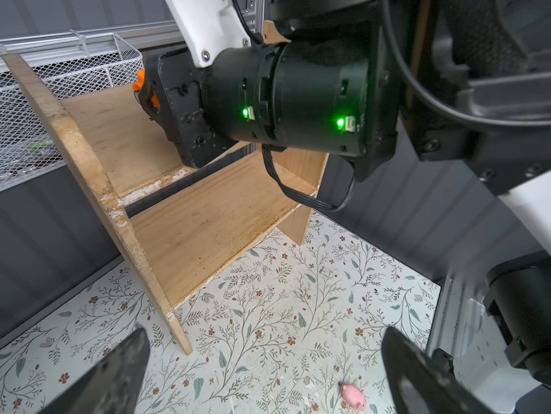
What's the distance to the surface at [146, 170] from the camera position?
Looks like 21.2 cm.
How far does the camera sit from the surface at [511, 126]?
9.3 cm from the camera.
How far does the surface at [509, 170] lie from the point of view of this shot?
11.4 cm.
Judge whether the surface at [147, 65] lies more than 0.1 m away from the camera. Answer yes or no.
Yes.
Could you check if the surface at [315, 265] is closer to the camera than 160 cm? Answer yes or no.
Yes.
